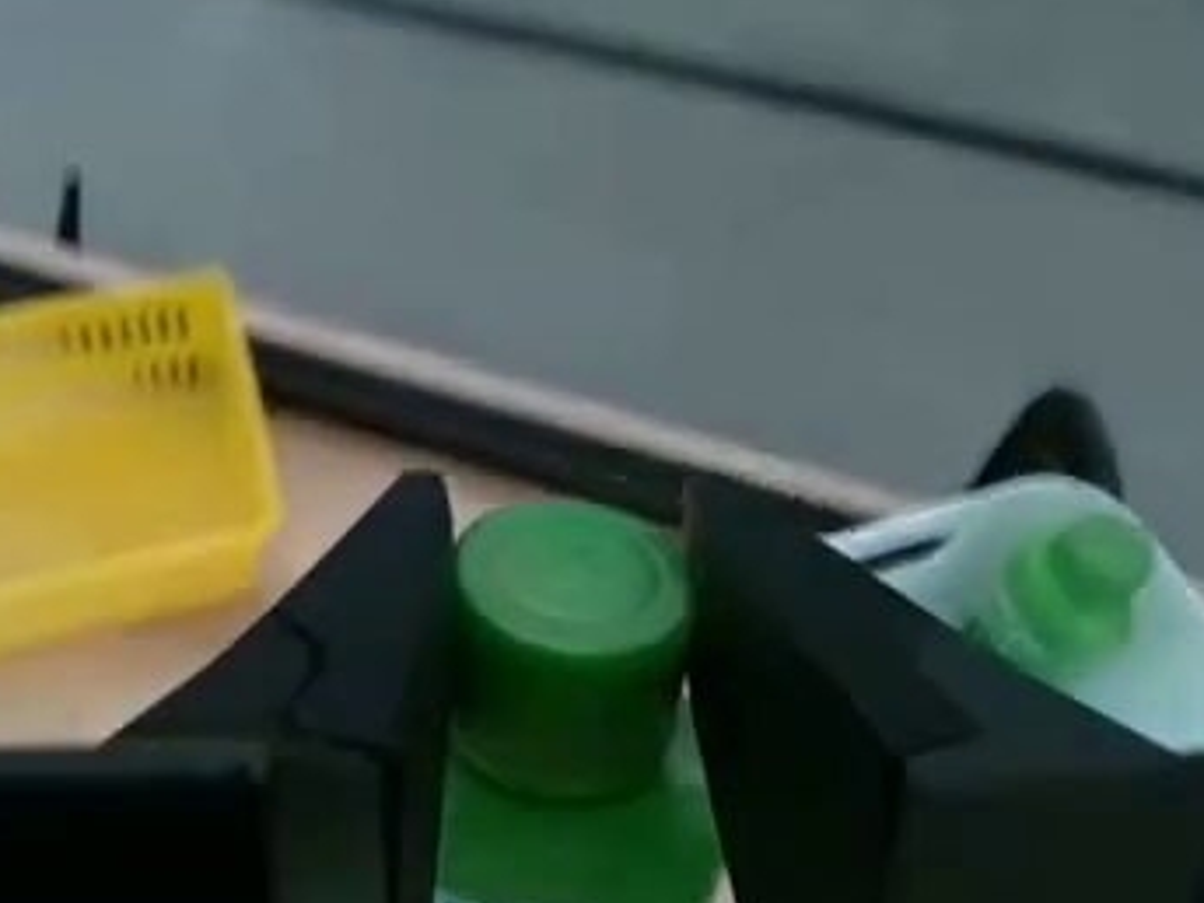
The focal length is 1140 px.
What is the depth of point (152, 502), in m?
0.42
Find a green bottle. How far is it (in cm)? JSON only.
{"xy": [1055, 621], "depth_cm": 31.9}
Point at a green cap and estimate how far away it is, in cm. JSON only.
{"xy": [572, 572], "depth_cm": 9.2}
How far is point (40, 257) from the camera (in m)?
0.49
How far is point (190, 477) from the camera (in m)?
0.43
